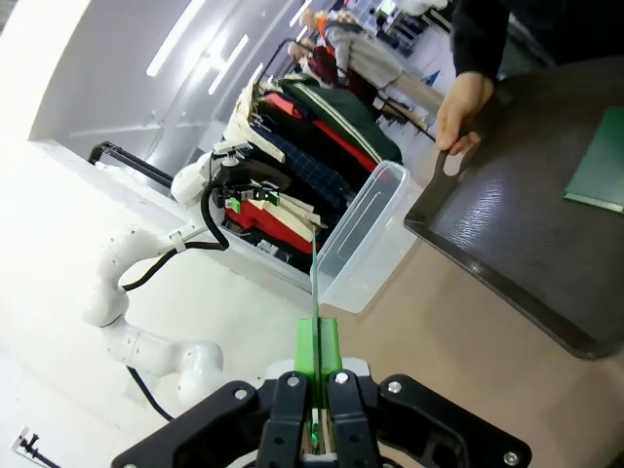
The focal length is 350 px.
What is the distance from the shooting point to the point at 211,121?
5.649m

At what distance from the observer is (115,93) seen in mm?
2395

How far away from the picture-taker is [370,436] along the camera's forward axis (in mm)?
90

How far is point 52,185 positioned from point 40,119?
1.484 ft

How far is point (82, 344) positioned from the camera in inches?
79.77

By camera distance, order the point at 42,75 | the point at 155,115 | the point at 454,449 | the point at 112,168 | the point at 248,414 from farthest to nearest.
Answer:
the point at 155,115
the point at 112,168
the point at 42,75
the point at 248,414
the point at 454,449

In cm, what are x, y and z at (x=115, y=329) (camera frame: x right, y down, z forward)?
(-51.2, 22.7, 79.8)

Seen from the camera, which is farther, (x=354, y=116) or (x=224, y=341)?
(x=224, y=341)

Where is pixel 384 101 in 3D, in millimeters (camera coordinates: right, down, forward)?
(663, -1293, 3043)

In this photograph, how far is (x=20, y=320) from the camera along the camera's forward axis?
6.369ft

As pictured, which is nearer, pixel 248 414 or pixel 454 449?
pixel 454 449

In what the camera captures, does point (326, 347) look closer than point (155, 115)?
Yes

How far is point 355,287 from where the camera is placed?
0.701 m

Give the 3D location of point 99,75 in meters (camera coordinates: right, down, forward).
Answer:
(-1.534, -1.198, 2.013)

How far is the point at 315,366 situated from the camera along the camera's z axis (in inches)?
5.40

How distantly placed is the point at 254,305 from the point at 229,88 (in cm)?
465.3

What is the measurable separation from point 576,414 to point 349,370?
0.904 feet

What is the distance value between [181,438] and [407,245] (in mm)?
643

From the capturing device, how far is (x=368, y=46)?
267.9 cm

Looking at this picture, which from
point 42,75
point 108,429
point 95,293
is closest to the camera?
point 95,293

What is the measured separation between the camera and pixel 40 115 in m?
1.567

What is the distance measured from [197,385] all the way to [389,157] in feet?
4.499

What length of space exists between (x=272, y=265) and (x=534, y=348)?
6.549 feet
